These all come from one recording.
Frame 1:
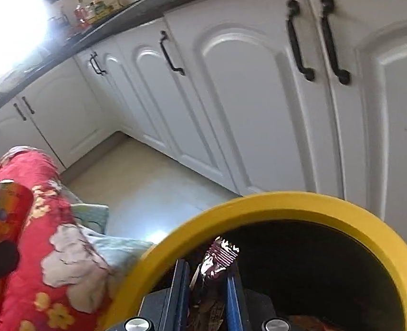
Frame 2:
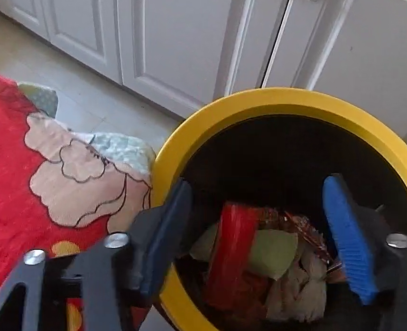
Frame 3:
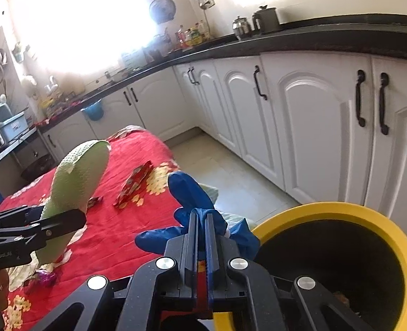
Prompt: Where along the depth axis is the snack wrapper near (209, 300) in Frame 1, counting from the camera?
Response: around 10.9 centimetres

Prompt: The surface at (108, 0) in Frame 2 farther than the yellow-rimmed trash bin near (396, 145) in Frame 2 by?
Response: around 35.0 centimetres

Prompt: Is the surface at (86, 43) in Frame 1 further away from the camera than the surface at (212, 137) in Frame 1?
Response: yes

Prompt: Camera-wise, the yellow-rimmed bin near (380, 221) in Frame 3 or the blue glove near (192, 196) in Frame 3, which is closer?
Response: the blue glove

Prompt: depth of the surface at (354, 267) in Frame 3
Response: around 27.7 centimetres

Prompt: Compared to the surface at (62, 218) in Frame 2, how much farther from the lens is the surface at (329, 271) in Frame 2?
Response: around 23.7 centimetres

